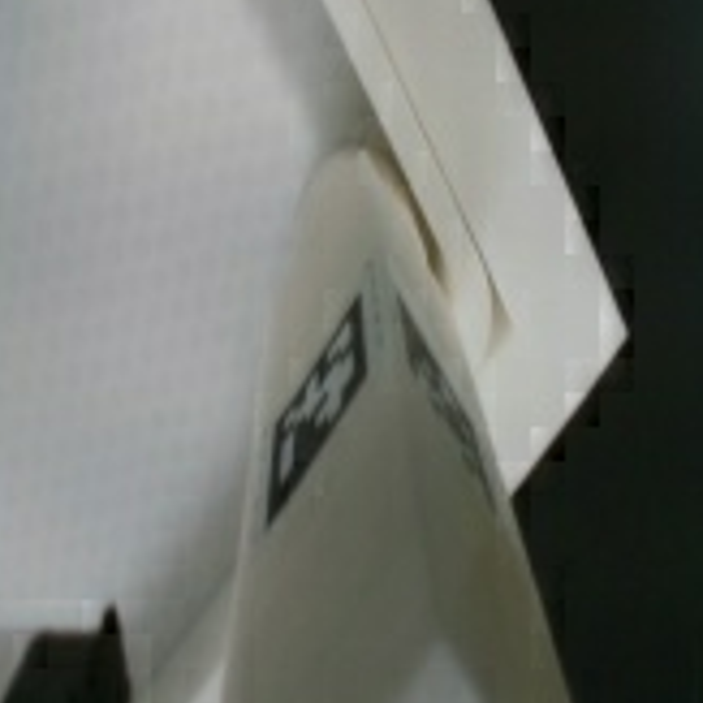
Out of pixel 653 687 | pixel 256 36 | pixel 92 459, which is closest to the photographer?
pixel 256 36

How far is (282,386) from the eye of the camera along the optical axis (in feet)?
0.413

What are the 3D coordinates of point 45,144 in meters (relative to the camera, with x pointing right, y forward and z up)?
(-0.078, 0.175, 0.030)

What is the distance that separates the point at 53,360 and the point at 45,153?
32 mm

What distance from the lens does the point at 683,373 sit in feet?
0.647

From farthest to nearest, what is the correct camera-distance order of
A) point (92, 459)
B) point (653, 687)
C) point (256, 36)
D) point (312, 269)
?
point (653, 687)
point (92, 459)
point (256, 36)
point (312, 269)

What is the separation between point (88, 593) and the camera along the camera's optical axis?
0.664 feet

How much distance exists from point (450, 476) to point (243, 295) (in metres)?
0.111

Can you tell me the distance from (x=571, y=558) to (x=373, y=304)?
12.7 centimetres

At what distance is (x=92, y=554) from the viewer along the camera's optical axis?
20.0cm

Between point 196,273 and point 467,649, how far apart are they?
5.39 inches

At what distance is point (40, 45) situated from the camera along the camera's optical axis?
0.559 feet

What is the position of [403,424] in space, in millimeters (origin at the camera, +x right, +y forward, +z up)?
(6, 80, -5)

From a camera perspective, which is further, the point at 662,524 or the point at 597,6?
the point at 662,524

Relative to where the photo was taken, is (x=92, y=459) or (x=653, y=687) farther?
(x=653, y=687)

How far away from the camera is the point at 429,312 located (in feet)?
0.419

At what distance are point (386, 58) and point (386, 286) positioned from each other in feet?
0.166

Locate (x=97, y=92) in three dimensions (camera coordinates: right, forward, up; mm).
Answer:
(-64, 173, 37)

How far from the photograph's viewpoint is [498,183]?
0.505 feet

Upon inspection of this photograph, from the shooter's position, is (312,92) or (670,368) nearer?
(312,92)

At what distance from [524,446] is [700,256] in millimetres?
66

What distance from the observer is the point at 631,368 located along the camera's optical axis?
7.73 inches

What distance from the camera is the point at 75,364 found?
7.39 inches
